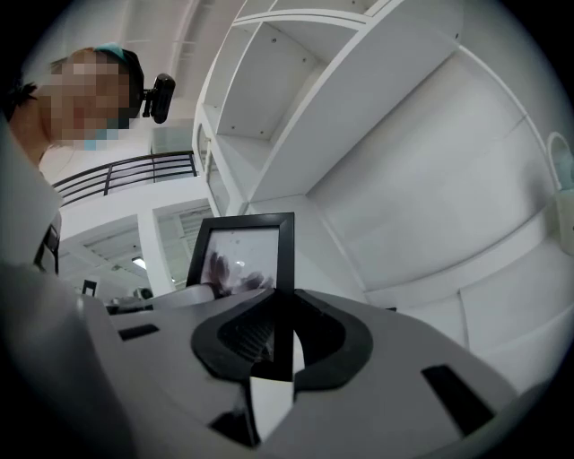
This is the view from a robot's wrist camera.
Which is more close to camera, point (x=332, y=165) or point (x=301, y=201)? Format: JSON Answer: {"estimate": "point (x=332, y=165)"}
So how far away from us is point (x=198, y=128) in this picture? Use cm. No need to be exact. Format: JSON Answer: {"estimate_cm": 52}
Depth to point (x=184, y=130), please. Use cm. No need to be exact. Format: JSON Answer: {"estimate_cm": 236}
Is point (x=387, y=278) nearer to the camera than point (x=315, y=294), or the other way round? Format: JSON Answer: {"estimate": "point (x=315, y=294)"}
